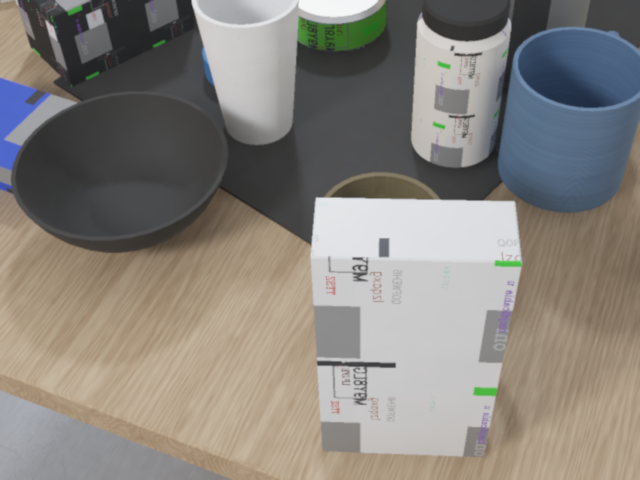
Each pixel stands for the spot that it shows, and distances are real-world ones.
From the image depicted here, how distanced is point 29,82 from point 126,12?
0.327ft

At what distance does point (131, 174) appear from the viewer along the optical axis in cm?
67.4

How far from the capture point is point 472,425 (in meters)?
0.498

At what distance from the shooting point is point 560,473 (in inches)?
20.29

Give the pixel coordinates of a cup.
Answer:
[252,63]

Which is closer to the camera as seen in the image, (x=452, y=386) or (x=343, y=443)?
(x=452, y=386)

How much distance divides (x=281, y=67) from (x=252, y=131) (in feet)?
0.198

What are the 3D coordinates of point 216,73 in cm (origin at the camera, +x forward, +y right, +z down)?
(65.4, -7.2, -11.6)

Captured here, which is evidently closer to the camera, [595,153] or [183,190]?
[595,153]

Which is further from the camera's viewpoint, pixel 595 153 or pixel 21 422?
pixel 21 422

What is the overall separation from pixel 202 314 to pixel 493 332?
8.81 inches

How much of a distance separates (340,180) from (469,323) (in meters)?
0.257

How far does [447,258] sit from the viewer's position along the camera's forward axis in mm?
401

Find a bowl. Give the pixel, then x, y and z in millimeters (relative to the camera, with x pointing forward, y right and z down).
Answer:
[120,170], at (677, -144, -50)

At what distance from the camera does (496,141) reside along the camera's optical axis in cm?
69.2

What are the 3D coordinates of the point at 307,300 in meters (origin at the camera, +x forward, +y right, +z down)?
(0.602, -0.008, 0.039)

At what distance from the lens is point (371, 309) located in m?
0.429

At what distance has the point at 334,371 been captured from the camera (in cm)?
46.8

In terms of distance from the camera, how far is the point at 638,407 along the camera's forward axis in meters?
0.542
